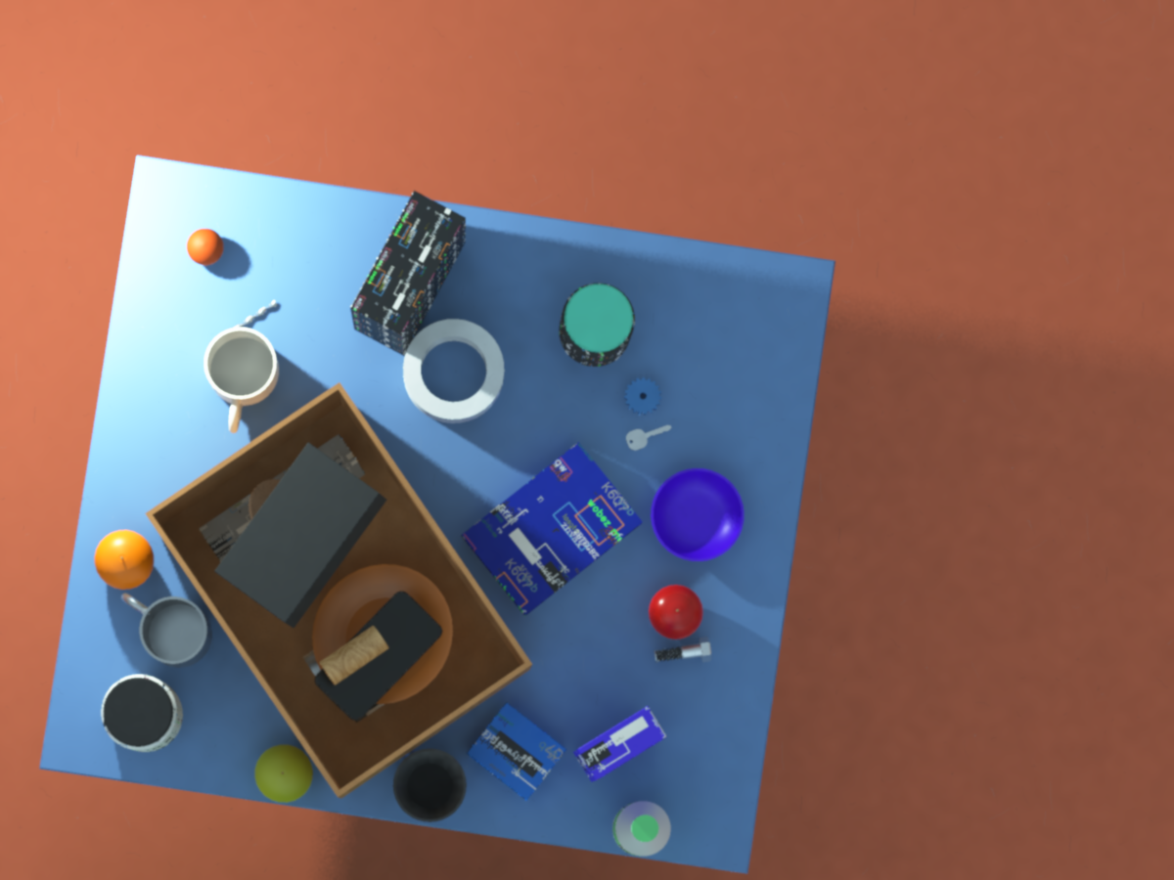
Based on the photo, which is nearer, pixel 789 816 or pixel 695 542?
pixel 695 542

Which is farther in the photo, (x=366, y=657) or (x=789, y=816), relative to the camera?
(x=789, y=816)

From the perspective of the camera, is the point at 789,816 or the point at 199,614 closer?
the point at 199,614

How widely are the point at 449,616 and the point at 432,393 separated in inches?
10.89

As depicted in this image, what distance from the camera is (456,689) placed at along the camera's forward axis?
4.970 metres

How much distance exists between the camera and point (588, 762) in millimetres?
4778

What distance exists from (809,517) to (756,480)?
0.669 meters

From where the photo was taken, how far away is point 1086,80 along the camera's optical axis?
5.731 metres

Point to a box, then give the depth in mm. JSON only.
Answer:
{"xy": [619, 744], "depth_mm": 4781}

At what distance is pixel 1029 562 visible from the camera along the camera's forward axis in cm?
567.0

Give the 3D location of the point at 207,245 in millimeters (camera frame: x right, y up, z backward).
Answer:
(-434, 222, -4968)

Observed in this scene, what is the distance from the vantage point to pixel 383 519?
16.357 ft

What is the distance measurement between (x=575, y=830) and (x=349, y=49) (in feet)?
4.095

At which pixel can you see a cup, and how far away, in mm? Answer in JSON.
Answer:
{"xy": [429, 785], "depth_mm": 4959}

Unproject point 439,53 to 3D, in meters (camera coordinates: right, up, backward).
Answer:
(-0.193, 0.508, -5.707)

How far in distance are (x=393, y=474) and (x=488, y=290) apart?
0.873 ft

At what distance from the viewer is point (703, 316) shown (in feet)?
16.476

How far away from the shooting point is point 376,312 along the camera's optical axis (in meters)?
4.799

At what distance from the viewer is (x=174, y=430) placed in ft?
16.372
